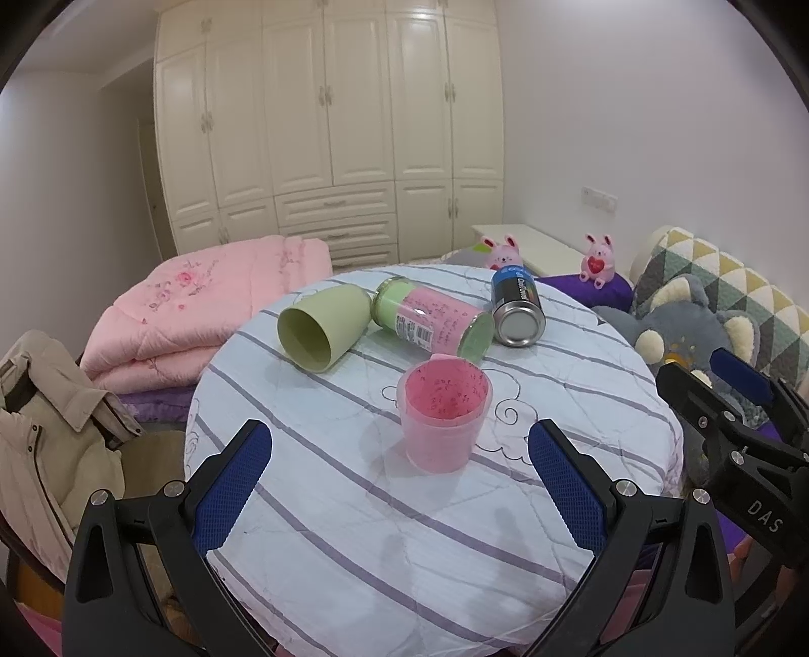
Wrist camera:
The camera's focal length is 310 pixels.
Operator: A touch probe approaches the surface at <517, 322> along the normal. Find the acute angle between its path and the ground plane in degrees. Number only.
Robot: 0
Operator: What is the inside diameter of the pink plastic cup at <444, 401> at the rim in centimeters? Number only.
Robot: 5.5
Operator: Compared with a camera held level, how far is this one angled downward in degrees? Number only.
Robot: 32
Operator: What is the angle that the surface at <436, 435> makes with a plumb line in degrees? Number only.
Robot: 4
